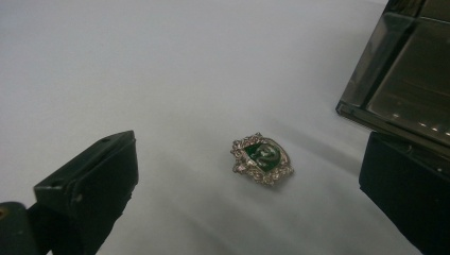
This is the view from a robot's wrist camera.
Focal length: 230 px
Please check if the green stone's width goes beyond 0.028 m. Return a boolean.
False

